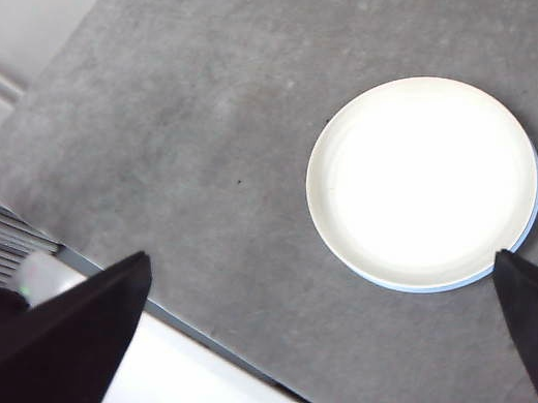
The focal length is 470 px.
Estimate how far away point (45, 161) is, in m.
0.663
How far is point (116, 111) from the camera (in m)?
0.657
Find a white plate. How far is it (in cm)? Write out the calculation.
Position in the image: (424, 173)
Endpoints: (339, 257), (506, 109)
Apparent size = sqrt((506 - 339)^2 + (257 - 109)^2) = 223 px
Physical size ≈ 20.2 cm
Depth = focal length * physical size / apparent size = 470 * 20.2 / 223 = 42.6 cm
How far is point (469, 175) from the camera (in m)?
0.428
